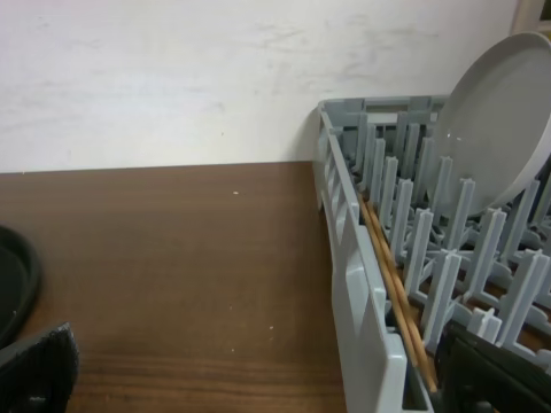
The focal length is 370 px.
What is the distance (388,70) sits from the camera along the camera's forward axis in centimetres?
55.3

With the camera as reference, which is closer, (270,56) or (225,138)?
(270,56)

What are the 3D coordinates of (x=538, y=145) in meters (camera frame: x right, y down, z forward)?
(0.208, -0.049, 0.306)

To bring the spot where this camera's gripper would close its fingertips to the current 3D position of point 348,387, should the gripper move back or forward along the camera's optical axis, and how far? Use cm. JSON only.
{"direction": "forward", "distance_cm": 15.3}

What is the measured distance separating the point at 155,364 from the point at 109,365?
0.120ft

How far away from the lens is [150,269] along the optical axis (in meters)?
0.39

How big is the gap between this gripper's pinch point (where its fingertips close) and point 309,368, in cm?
20.7

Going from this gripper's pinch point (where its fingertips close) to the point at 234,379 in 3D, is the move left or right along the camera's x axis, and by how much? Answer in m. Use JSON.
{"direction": "left", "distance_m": 0.024}

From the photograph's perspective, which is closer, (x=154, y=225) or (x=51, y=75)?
(x=154, y=225)

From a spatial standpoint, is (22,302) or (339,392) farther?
(22,302)

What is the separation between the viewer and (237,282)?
36.5 centimetres

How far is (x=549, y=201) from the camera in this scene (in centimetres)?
40.2

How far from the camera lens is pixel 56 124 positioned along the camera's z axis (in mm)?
586

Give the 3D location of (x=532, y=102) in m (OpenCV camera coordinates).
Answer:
(0.226, -0.092, 0.340)

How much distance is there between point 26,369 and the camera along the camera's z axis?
0.07m

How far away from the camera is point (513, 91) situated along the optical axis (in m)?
0.37

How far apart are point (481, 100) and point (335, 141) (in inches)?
6.46

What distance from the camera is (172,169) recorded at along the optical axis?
24.03 inches

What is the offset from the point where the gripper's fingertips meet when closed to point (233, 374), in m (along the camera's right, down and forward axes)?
(-0.025, 0.091, 0.182)

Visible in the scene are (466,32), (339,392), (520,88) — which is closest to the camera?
(339,392)

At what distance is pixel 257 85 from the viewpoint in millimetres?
561

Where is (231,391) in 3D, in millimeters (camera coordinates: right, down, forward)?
(-32, 133, 264)

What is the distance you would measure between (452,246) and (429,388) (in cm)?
16.1

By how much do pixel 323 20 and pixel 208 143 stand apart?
251mm

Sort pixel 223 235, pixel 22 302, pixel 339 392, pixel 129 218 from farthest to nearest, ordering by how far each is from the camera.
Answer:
pixel 129 218 → pixel 223 235 → pixel 22 302 → pixel 339 392

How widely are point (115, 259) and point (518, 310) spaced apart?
36.8cm

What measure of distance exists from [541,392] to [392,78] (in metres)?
0.56
